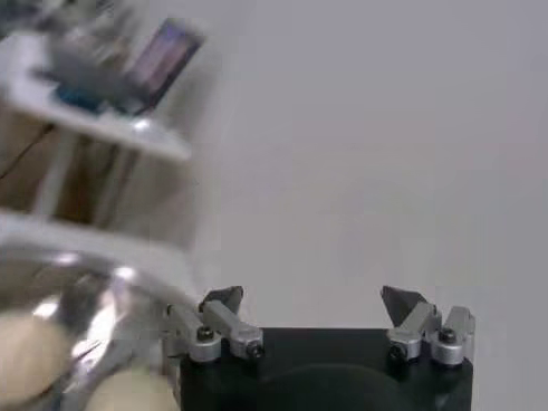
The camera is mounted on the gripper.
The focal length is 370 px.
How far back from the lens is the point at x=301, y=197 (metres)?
0.606
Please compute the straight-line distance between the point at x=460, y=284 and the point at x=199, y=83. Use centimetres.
106.0
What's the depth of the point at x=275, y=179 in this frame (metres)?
0.688
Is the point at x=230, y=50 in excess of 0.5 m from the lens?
Yes.
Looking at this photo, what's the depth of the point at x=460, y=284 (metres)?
0.358
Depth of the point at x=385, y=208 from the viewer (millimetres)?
460
